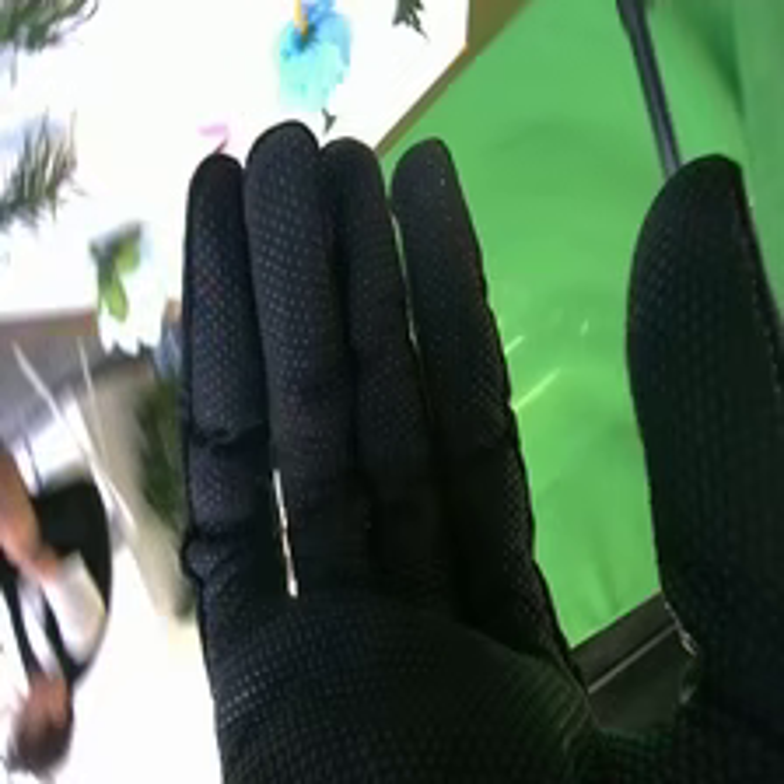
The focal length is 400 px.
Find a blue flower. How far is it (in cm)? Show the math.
Pixel: (313, 61)
Edge pixels: (281, 61), (348, 61)
Size in the image = 348 - 281 = 67 px
Physical size ~ 3.6 cm
Distance from the camera = focal length * physical size / size in the image = 400 * 3.6 / 67 = 21.5 cm
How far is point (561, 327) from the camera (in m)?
1.373
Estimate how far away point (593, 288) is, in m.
1.326
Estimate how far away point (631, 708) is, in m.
2.203
